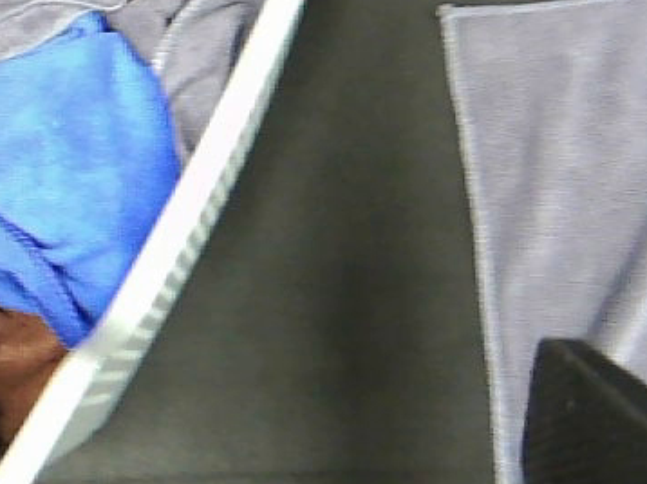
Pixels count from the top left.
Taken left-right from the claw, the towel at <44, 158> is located 9 cm left.
